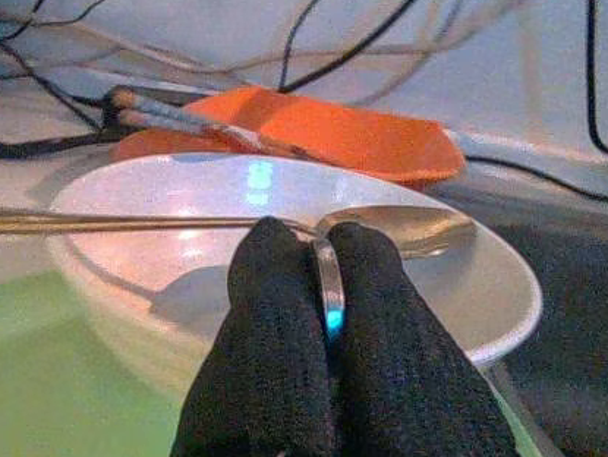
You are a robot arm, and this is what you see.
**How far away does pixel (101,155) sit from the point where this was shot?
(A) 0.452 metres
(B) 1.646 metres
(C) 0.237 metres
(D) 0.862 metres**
(A)

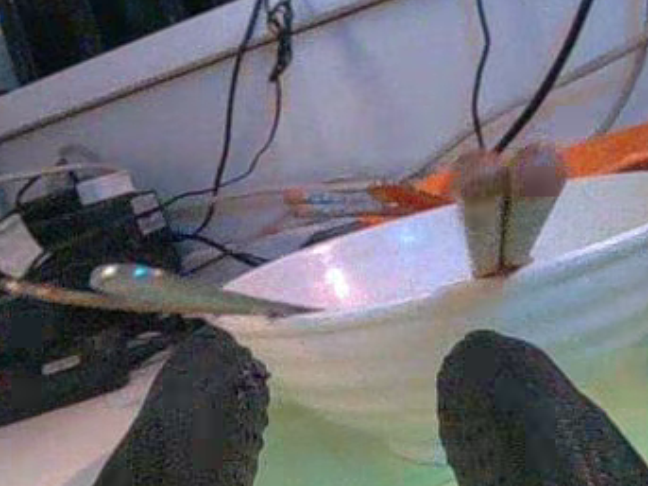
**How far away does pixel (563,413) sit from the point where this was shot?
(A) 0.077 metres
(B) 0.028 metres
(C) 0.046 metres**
(A)

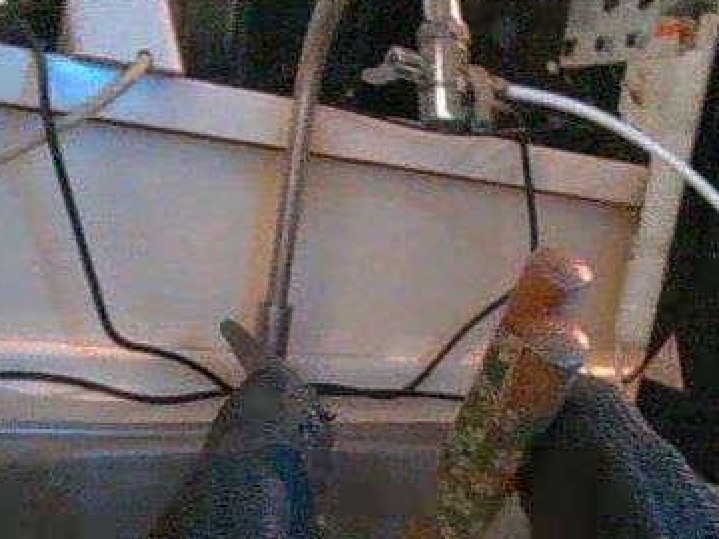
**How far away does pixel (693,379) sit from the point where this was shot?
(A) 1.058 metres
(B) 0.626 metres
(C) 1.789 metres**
(B)

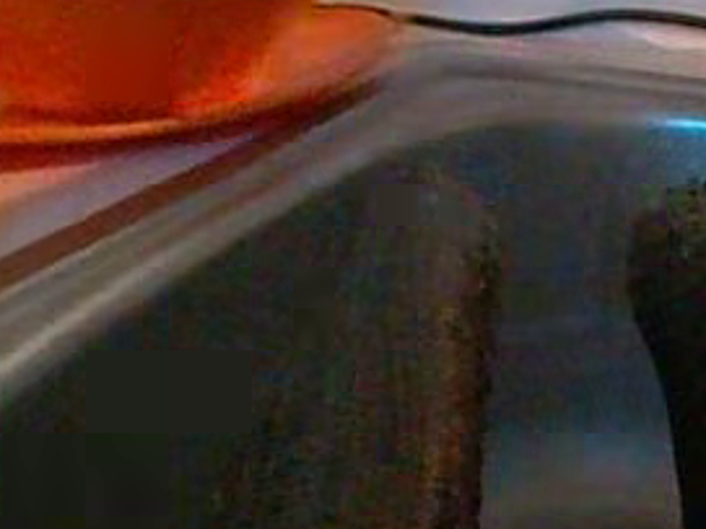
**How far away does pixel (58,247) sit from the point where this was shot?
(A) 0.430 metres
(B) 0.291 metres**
(B)

